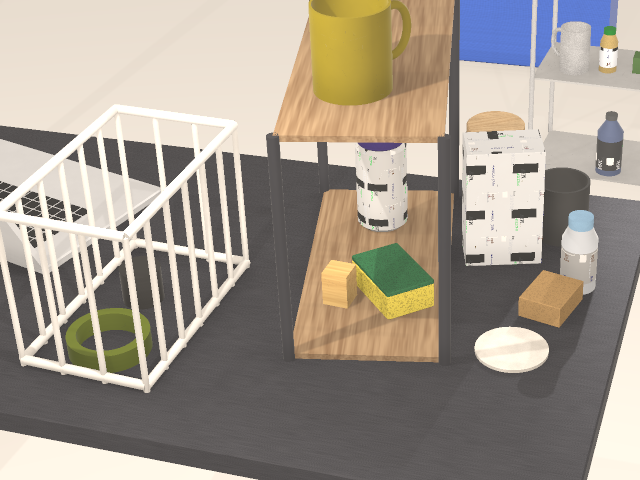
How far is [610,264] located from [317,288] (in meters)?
0.373

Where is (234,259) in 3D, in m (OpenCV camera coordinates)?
(-0.110, 0.025, 1.764)

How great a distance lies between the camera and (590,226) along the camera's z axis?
1637mm

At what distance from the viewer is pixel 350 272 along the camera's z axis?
165.0cm

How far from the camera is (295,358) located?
1593 mm

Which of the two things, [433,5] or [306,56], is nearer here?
[306,56]

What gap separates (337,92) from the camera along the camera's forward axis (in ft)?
4.890

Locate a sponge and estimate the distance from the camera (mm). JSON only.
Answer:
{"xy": [393, 281], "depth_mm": 1637}

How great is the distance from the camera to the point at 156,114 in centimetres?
169.2

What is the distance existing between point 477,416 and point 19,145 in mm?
918

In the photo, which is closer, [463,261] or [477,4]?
[463,261]

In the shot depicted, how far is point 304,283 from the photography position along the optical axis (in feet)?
5.626

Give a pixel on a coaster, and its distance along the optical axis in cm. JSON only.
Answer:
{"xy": [511, 349], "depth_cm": 158.1}

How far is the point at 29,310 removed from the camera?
1.706 m

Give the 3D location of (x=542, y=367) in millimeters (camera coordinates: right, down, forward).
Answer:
(253, 145, 1555)

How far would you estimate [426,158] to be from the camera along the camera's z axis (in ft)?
11.916

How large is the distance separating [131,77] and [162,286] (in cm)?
255.3

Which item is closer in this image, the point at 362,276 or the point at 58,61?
the point at 362,276

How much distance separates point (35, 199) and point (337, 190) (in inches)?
16.69
